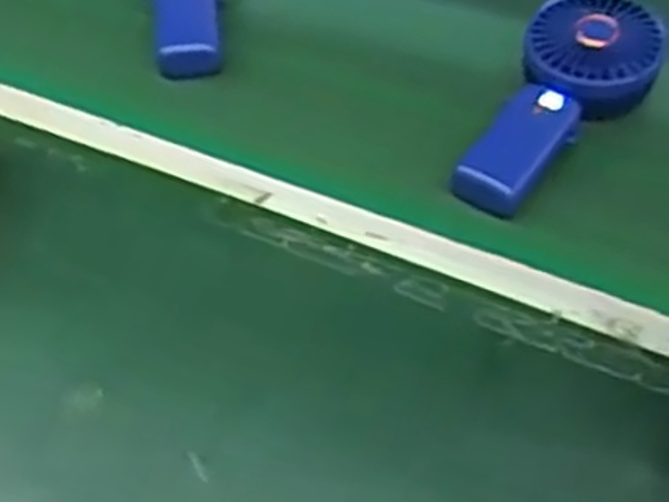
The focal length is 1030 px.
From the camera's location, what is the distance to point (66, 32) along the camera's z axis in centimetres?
82.4

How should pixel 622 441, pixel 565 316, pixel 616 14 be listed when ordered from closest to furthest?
1. pixel 622 441
2. pixel 565 316
3. pixel 616 14

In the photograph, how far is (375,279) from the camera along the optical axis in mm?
564

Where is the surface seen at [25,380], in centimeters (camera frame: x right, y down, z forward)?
(-16.4, 6.9, 53.7)

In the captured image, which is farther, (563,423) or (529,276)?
(529,276)

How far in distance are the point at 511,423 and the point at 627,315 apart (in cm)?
9.4

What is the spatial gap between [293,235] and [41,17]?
366 mm

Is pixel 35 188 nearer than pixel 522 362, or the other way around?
pixel 522 362

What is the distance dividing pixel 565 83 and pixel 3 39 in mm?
451

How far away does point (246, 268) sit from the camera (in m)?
0.569

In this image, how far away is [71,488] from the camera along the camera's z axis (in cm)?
50.5

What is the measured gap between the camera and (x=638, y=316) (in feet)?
1.809

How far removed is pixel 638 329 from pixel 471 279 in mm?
93

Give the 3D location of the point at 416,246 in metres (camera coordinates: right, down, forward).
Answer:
(0.047, -0.003, 0.594)

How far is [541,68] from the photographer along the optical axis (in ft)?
2.122

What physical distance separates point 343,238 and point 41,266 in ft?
0.563

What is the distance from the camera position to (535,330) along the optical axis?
0.547 m

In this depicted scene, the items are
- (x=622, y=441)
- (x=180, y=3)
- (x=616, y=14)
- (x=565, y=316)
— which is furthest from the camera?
(x=180, y=3)

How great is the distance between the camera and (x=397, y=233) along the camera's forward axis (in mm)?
603

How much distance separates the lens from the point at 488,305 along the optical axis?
0.559 metres

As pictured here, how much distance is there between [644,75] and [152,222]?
1.009 ft

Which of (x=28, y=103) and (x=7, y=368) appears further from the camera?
(x=28, y=103)

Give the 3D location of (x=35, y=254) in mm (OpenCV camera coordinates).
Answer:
(-170, 2, 578)
